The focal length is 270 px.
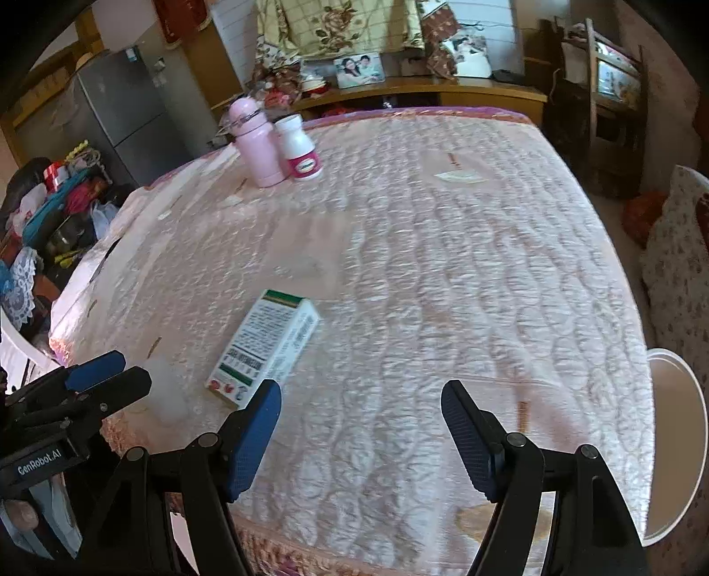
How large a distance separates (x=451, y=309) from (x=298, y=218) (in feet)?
0.749

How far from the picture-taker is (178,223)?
1.486 feet

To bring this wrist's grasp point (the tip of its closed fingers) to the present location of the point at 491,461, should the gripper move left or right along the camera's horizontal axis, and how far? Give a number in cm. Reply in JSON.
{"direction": "right", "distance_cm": 3.8}

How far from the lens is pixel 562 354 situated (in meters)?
0.166

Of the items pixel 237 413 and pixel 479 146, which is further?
pixel 479 146

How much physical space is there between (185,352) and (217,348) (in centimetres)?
4.9

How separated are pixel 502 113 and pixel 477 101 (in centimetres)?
72.2

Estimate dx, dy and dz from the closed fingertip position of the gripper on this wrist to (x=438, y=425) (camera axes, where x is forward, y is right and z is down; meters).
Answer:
(0.036, 0.052, 0.037)

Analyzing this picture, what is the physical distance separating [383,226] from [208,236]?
0.923ft

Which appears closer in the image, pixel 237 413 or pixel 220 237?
pixel 237 413

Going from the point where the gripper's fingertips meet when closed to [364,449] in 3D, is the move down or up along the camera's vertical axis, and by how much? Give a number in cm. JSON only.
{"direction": "down", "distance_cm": 5.4}

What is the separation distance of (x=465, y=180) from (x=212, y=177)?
579 mm

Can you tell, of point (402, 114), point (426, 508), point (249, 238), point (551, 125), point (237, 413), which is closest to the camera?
point (237, 413)

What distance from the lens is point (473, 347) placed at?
0.619 feet

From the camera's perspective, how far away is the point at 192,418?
20.6 cm

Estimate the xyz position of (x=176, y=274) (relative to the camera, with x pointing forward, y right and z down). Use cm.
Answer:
(34.4, -27.1, -6.0)

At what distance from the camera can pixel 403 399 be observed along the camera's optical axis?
0.594ft

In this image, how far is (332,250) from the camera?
0.926 feet

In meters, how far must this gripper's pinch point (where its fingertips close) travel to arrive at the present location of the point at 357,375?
0.070

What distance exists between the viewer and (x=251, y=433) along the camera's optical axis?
8.0 centimetres

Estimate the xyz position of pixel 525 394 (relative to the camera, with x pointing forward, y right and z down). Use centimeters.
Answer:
(15.9, 11.7, 5.5)

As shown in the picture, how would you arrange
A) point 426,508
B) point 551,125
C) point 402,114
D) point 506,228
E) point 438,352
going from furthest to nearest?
point 551,125 > point 402,114 > point 506,228 > point 438,352 > point 426,508

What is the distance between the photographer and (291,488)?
15.9 centimetres

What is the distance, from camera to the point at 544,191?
271 millimetres

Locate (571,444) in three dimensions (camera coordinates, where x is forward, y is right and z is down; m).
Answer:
(0.127, 0.146, 0.089)

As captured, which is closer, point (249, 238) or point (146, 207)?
point (249, 238)

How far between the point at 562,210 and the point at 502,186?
3.36 inches
